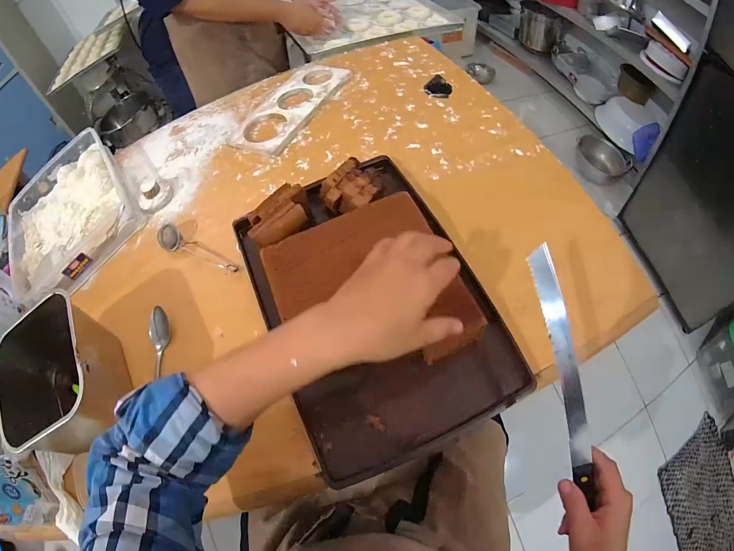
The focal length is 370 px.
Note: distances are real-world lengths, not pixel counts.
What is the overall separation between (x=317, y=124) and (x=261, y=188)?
15.7cm

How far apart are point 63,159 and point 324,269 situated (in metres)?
0.70

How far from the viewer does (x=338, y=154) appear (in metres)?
0.56

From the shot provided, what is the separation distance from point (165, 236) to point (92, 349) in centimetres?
21.5

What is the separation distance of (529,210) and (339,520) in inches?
19.60

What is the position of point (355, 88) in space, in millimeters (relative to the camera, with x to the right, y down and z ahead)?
(-15, -352, 637)

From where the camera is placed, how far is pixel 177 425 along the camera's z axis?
23.2 cm

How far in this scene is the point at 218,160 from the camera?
1.917 feet

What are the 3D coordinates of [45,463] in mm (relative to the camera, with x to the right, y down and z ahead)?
(-461, 270, 332)

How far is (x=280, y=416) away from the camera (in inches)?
14.49

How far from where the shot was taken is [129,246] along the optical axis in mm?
516

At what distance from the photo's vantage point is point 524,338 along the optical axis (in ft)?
1.32

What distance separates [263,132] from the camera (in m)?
0.61

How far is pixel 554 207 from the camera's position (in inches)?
18.79

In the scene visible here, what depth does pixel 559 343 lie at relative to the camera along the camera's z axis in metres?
0.27

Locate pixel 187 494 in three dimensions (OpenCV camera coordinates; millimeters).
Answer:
(-138, 170, 228)
